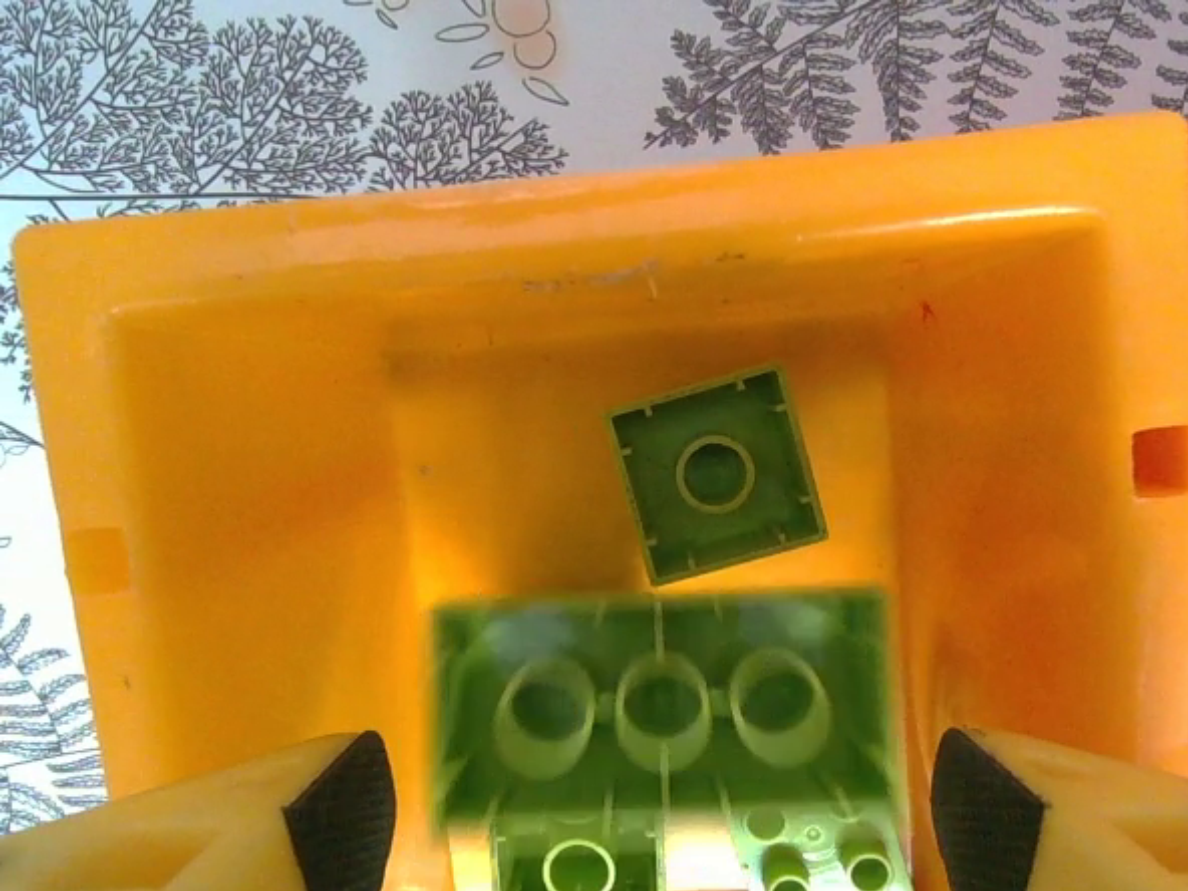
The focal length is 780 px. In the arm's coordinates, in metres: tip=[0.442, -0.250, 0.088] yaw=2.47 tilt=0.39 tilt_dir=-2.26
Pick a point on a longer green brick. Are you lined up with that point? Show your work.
Longer green brick: at (663, 707)
Spot straight below the gripper: (660, 648)
Error right in the image: about 0.000 m
Error up in the image: about -0.011 m
Image right, in the arm's axes = (cos(yaw), sin(yaw)) = (cos(2.47), sin(2.47)) = (-0.783, 0.622)
Image up, in the arm's axes = (-sin(yaw), cos(yaw)) = (-0.622, -0.783)
Move = error right * image right + error up * image up = 0.000 * (-0.783, 0.622) + (-0.011) * (-0.622, -0.783) = (0.007, 0.009) m
New position = tip + move = (0.442, -0.250) + (0.007, 0.009) = (0.449, -0.241) m
Distance to move = sqrt(0.007^2 + 0.009^2) = 0.011 m
Lined up (within 0.02 m)? 0.011 < 0.02, so yes
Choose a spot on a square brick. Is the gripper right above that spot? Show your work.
Square brick: at (717, 476)
Spot straight below the gripper: (660, 648)
Error right in the image: about 0.010 m
Error up in the image: about 0.032 m
Image right, in the arm's axes = (cos(yaw), sin(yaw)) = (cos(2.47), sin(2.47)) = (-0.783, 0.622)
Image up, in the arm's axes = (-sin(yaw), cos(yaw)) = (-0.622, -0.783)
Move = error right * image right + error up * image up = 0.010 * (-0.783, 0.622) + 0.032 * (-0.622, -0.783) = (-0.028, -0.019) m
New position = tip + move = (0.442, -0.250) + (-0.028, -0.019) = (0.414, -0.269) m
Distance to move = sqrt((-0.028)^2 + (-0.019)^2) = 0.034 m
Lined up (within 0.02 m)? 0.034 >= 0.02, so no
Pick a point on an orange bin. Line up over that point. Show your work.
Orange bin: at (243, 402)
Spot straight below the gripper: (660, 648)
Error right in the image: about -0.052 m
Error up in the image: about 0.045 m
Image right, in the arm's axes = (cos(yaw), sin(yaw)) = (cos(2.47), sin(2.47)) = (-0.783, 0.622)
Image up, in the arm's axes = (-sin(yaw), cos(yaw)) = (-0.622, -0.783)
Move = error right * image right + error up * image up = -0.052 * (-0.783, 0.622) + 0.045 * (-0.622, -0.783) = (0.013, -0.068) m
New position = tip + move = (0.442, -0.250) + (0.013, -0.068) = (0.455, -0.318) m
Distance to move = sqrt(0.013^2 + (-0.068)^2) = 0.069 m
Lined up before moving (within 0.02 m)? 0.069 >= 0.02, so no
